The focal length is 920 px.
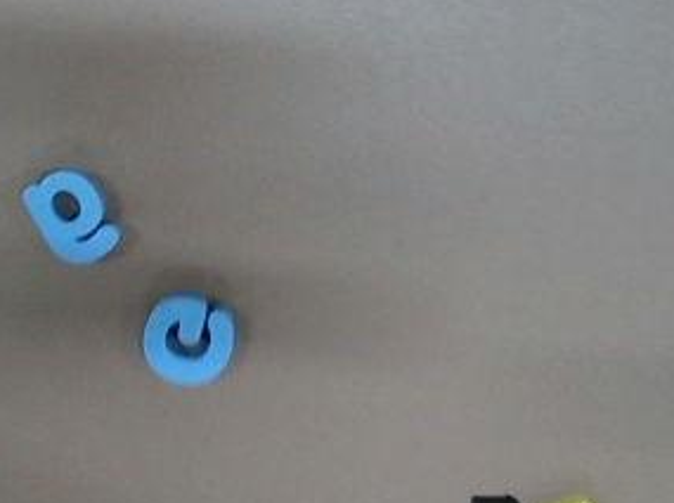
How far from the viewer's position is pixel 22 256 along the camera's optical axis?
31.5cm

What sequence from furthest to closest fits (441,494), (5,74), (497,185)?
(441,494), (497,185), (5,74)

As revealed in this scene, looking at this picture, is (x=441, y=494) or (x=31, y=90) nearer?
(x=31, y=90)

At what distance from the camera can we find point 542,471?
34.9 centimetres

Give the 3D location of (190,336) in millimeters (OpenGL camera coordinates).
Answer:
(-52, -29, -321)

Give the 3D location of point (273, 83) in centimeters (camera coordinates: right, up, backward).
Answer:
(-2.2, 5.7, -30.6)

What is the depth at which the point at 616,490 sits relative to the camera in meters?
0.353

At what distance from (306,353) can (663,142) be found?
143mm

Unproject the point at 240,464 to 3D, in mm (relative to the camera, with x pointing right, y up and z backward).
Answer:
(-36, -77, -340)

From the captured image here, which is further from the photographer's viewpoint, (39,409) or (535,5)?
(39,409)

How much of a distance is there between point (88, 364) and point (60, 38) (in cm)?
11.6

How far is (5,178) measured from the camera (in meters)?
0.307

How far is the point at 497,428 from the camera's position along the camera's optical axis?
34.4 centimetres

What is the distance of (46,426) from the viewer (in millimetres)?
331

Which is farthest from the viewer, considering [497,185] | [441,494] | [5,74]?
[441,494]

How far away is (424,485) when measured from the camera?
34.7 cm

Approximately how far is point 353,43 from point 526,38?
5.8cm

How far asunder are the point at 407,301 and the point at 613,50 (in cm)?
11.0

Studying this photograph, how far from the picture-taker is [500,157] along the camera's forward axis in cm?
31.8

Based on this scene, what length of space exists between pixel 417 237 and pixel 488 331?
4.4 cm

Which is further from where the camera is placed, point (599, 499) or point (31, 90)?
point (599, 499)

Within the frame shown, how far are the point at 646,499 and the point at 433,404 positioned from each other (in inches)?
3.48

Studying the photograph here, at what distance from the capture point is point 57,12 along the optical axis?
0.965 feet
